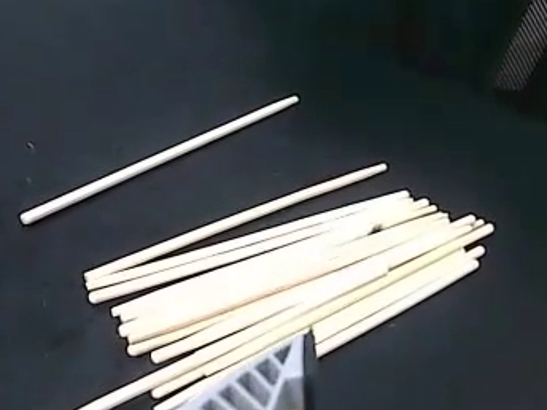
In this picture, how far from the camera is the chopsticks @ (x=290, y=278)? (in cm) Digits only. 39.5
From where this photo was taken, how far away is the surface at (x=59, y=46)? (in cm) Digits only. 53.0
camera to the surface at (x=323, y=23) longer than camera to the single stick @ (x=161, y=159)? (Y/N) Y
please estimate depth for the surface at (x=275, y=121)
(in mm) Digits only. 501
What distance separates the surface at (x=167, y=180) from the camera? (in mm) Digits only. 445
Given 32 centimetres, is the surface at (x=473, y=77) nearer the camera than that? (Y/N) N
